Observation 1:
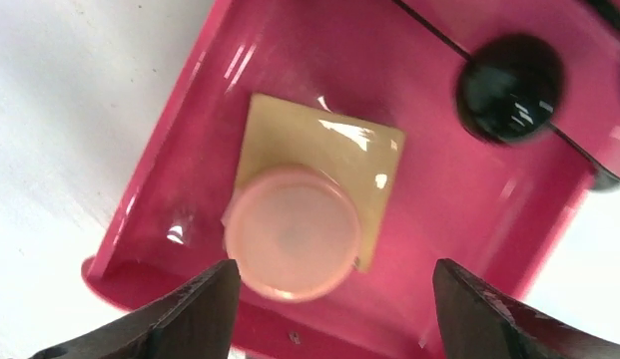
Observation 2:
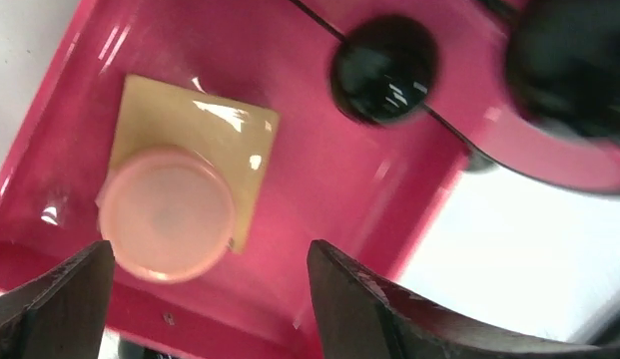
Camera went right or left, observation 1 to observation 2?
Right.
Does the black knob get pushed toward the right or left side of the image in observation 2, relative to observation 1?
Left.
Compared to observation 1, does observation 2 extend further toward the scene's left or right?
Right.
